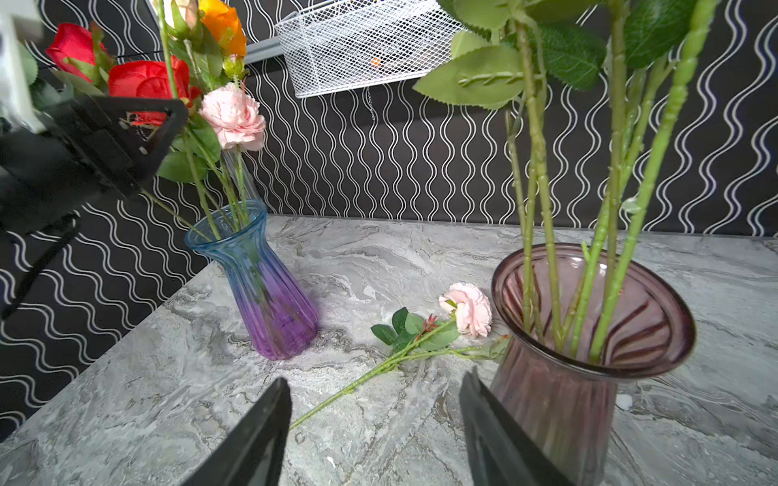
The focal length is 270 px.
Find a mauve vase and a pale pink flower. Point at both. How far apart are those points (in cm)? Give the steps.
Mauve vase: pixel (274, 304), depth ≈ 38.0 cm
Pale pink flower: pixel (231, 108), depth ≈ 29.9 cm
Difference across the image ≈ 22.2 cm
Depth difference = 38.0 − 29.9 = 8.1 cm
Total distance = √(difference across the image² + depth difference²) = √(22.2² + 8.1²) = 23.6 cm
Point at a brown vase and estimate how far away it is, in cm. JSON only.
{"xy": [555, 392], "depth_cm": 17.4}
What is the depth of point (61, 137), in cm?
18.3
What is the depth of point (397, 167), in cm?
64.7
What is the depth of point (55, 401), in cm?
45.6
